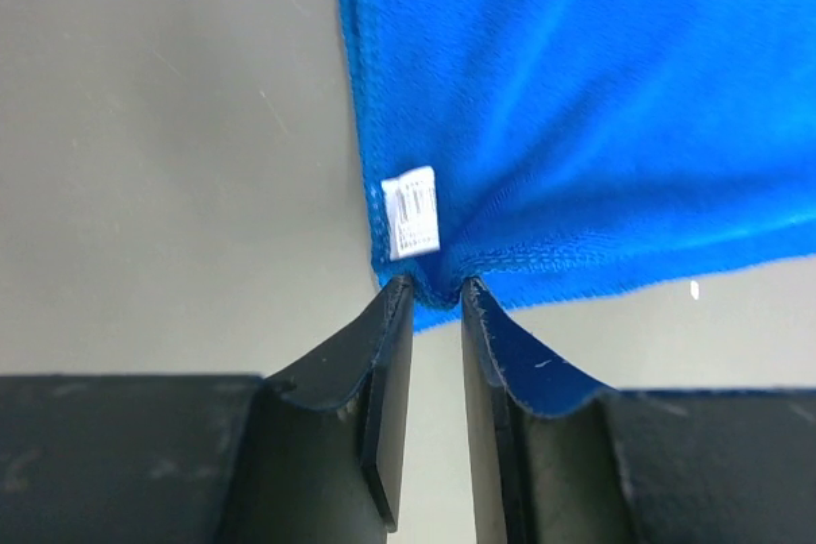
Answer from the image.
left or right to line up w/ the blue towel at (600, 85)? For the blue towel at (600, 85), it's right.
Would the blue towel at (600, 85) remain out ahead of the end effector after it moves 0.11 metres forward? No.
